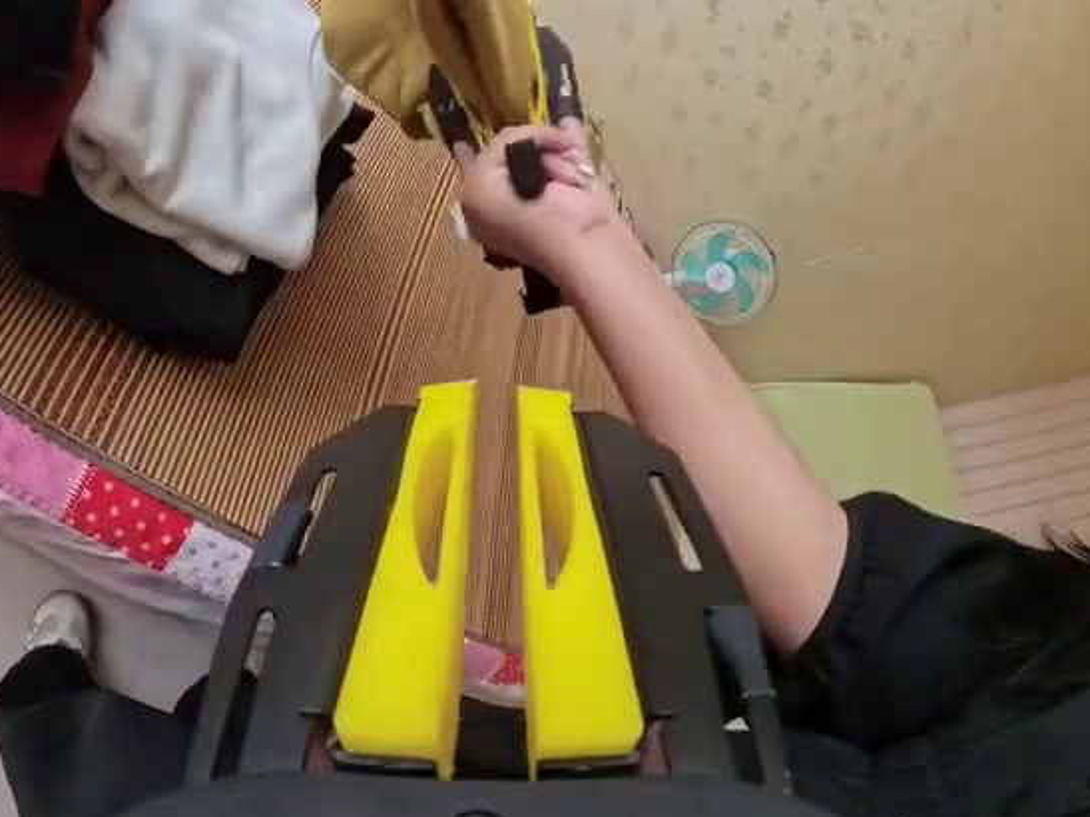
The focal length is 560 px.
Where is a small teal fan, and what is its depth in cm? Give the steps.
Location: (724, 270)
Endpoints: (687, 232), (764, 308)
Apparent size = √((764 - 687)² + (308 - 232)²) = 108 px
Actual size ≈ 34.5 cm
Depth = focal length × actual size / apparent size = 560 × 34.5 / 108 = 178.9 cm
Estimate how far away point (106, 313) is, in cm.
37.7
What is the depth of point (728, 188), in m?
1.711
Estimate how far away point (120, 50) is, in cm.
27.9
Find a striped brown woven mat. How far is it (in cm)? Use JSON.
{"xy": [337, 363], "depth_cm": 63.1}
